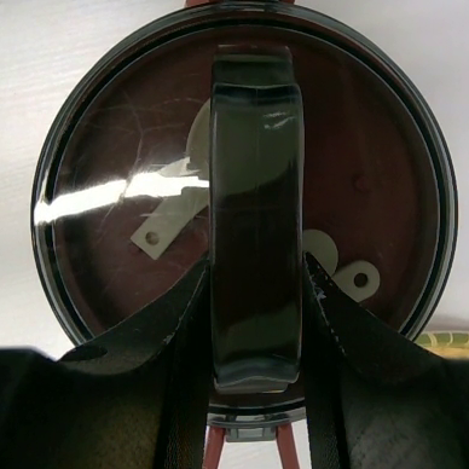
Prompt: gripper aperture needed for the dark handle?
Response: ~0.8 inches.

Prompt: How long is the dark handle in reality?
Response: ~3.4 inches.

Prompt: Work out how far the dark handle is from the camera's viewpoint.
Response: ~4.4 inches.

